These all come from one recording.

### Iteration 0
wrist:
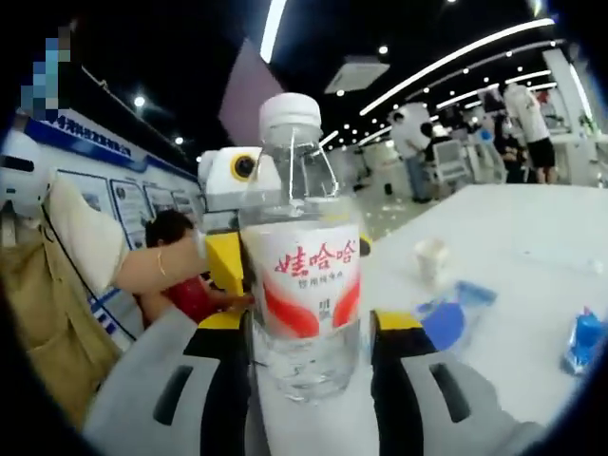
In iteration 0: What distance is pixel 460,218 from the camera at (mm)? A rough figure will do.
564
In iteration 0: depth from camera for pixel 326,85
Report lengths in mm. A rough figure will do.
2790

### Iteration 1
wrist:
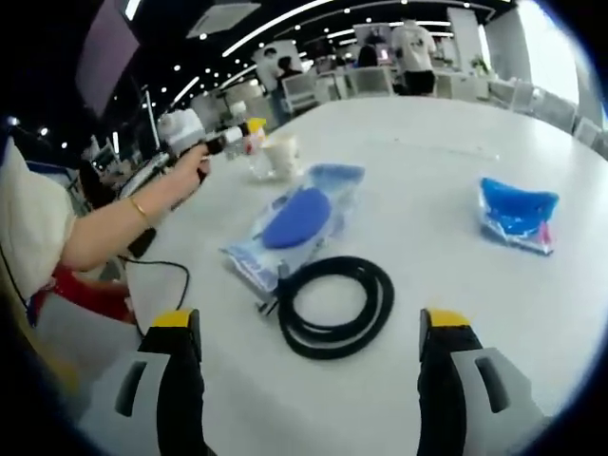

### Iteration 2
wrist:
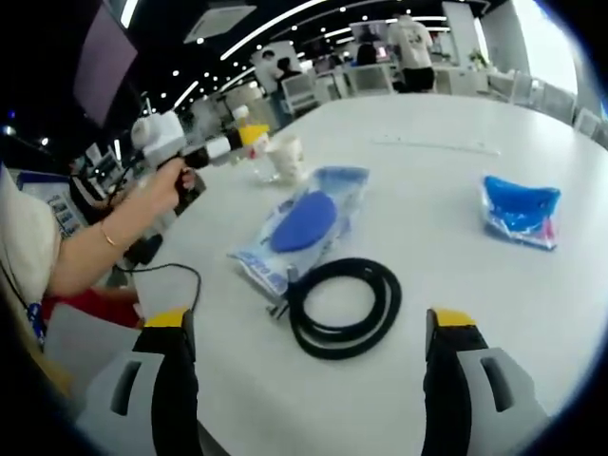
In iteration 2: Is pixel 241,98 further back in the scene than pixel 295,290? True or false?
True.
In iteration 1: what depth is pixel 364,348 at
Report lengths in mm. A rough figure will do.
140

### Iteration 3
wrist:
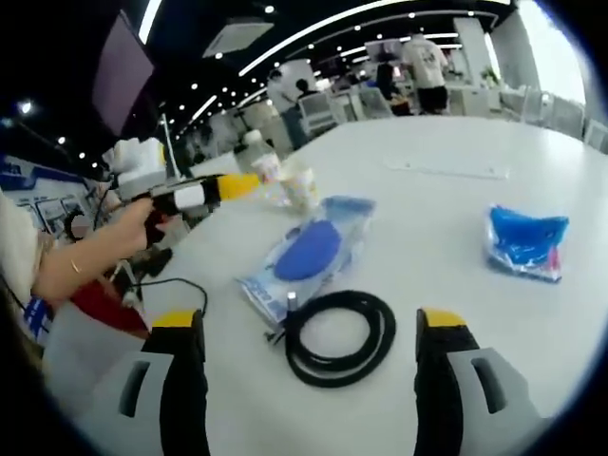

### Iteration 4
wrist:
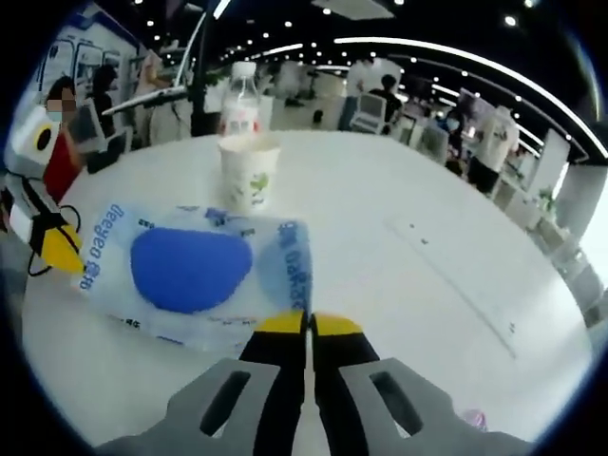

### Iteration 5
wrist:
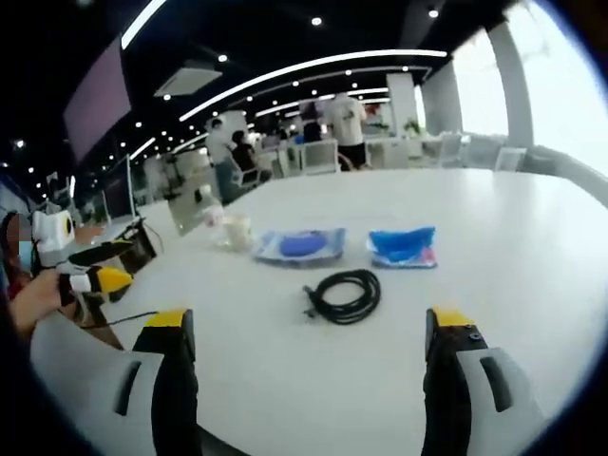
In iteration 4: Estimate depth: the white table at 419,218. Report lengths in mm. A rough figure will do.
292
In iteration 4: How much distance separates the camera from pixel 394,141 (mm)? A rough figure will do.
817
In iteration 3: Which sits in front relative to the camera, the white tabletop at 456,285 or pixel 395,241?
white tabletop at 456,285
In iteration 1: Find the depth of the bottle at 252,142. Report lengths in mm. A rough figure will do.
370
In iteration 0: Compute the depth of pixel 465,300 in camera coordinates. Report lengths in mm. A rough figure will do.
241
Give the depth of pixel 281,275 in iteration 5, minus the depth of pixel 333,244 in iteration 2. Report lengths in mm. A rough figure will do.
137
